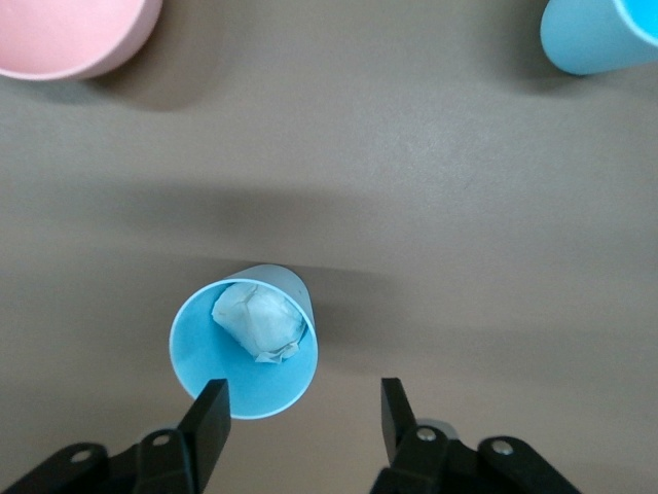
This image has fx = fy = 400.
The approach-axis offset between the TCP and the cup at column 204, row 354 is 2.6 inches.
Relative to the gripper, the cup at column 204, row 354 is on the left.
